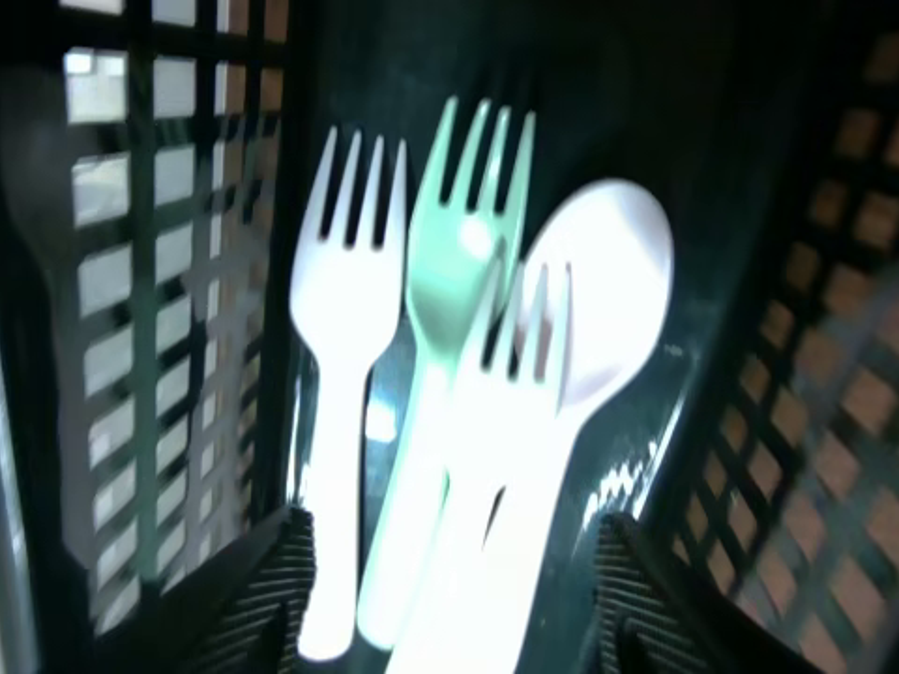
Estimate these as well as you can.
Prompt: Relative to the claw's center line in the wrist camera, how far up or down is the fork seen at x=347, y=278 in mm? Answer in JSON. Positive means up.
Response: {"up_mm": 25}

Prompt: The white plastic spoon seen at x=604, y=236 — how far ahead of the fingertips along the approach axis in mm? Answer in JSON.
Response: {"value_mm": 52}

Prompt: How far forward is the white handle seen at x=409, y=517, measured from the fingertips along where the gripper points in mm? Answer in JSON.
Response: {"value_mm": 55}

